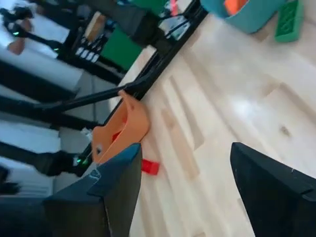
* **fingertip distance (the teal bin located at (251, 14)):** 35.0 cm
